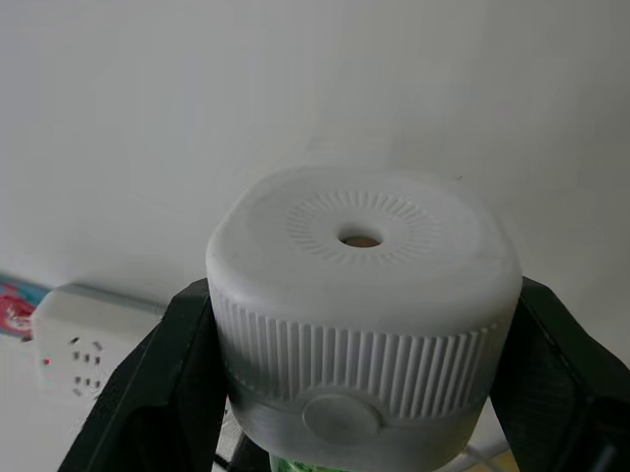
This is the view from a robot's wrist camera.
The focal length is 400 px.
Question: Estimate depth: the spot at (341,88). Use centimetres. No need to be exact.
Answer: Looks like 16 centimetres.

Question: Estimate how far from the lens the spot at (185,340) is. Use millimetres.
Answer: The depth is 66 millimetres.

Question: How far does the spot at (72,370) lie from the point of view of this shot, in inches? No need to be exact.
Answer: The depth is 10 inches.

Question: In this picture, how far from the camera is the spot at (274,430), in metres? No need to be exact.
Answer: Roughly 0.07 metres.

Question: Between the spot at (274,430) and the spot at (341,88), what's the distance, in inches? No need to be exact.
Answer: That's roughly 5 inches.

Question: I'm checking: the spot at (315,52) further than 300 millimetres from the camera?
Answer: no

